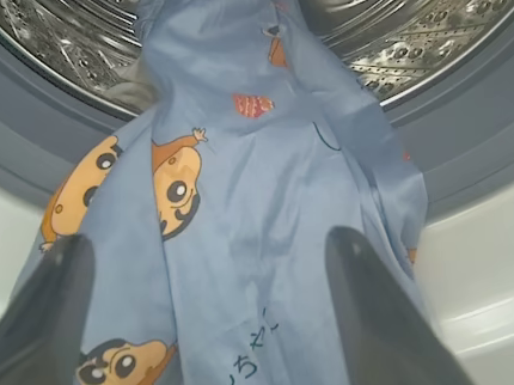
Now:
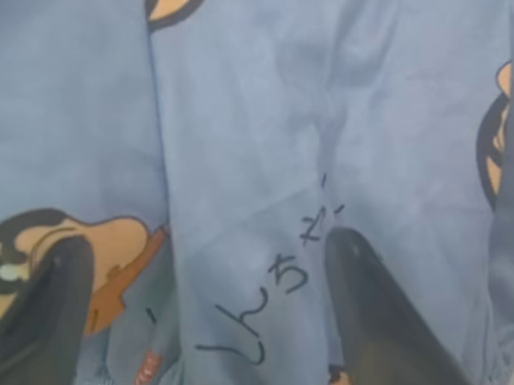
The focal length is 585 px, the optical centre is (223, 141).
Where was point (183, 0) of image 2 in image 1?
[179, 223]
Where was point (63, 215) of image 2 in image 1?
[125, 341]
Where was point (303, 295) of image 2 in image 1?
[255, 379]
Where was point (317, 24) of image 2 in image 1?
[251, 227]
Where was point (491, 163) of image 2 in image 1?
hidden
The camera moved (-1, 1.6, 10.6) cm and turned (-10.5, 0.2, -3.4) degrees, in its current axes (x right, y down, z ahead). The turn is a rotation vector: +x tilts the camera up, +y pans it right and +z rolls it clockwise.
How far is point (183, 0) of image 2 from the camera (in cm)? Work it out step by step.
Match in image 1: (179, 223)
Lens distortion: small
Without the rotation = (179, 223) rotated by (10.5, -0.2, 3.4) degrees = (176, 113)
Shift in y = 113 - 0 = 113 px
Pixels from centre = 113 - 141 = -28 px
Depth = (focal length * move down - pixels from centre * move ahead) / shift = (585 * 1.6 - (-28) * 10.6) / 113 = (936 - (-296.8)) / 113 = 1232.8 / 113 = 10.9 cm
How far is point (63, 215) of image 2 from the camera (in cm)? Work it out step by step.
Match in image 1: (125, 341)
Lens distortion: small
Without the rotation = (125, 341) rotated by (10.5, -0.2, 3.4) degrees = (119, 221)
Shift in x = 119 - 63 = 56 px
Pixels from centre = 119 - 223 = -104 px
Depth = (focal length * move right - pixels from centre * move ahead) / shift = (585 * (-1) - (-104) * 10.6) / 56 = (-585 - (-1102.4)) / 56 = 517.4 / 56 = 9.2 cm
